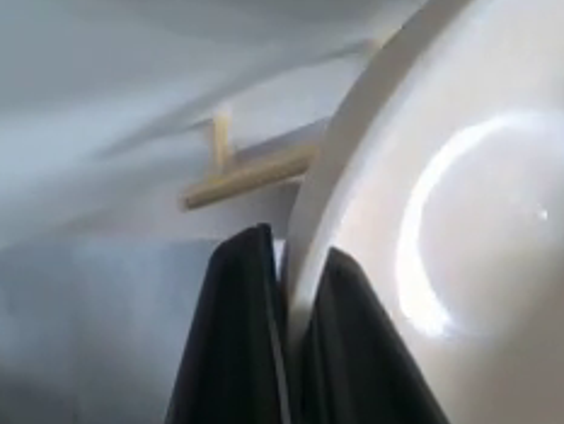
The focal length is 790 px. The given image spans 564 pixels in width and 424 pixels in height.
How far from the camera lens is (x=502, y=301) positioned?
0.173 m

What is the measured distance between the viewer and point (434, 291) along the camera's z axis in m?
0.166

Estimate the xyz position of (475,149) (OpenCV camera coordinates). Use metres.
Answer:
(0.037, -0.012, 0.157)

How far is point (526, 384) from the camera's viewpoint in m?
0.174

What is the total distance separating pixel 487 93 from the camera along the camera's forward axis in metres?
0.149

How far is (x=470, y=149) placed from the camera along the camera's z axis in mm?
156

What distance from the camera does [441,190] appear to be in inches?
6.22

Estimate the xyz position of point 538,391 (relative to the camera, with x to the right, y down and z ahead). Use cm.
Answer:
(5.6, 4.0, 17.5)

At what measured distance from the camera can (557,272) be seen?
6.88 inches

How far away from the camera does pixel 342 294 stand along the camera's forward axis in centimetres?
10.0

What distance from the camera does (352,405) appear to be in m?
0.086
